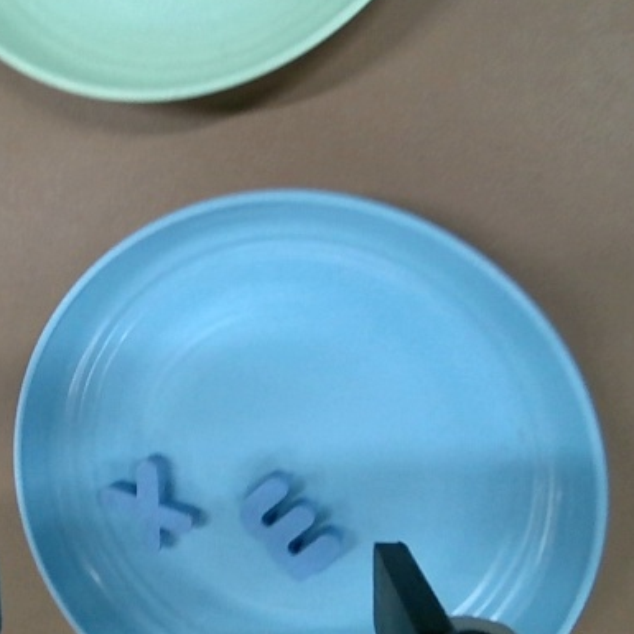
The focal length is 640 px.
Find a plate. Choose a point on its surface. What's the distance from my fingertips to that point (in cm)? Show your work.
Where the fingertips would meet: pixel (188, 554), depth ≈ 16.4 cm
Plate: pixel (313, 336), depth ≈ 22.8 cm
Forward = object depth - fingertip depth = 22.8 - 16.4 = 6.4 cm
Right of the fingertips ≈ 4.0 cm
Down from the fingertips ≈ -5.5 cm
Straight-line distance = sqrt(forward^2 + right^2 + down^2) = sqrt(6.4^2 + 4.0^2 + (-5.5)^2) = 9.3 cm
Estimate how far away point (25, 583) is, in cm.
27.4
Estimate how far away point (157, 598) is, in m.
0.251
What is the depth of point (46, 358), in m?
0.230
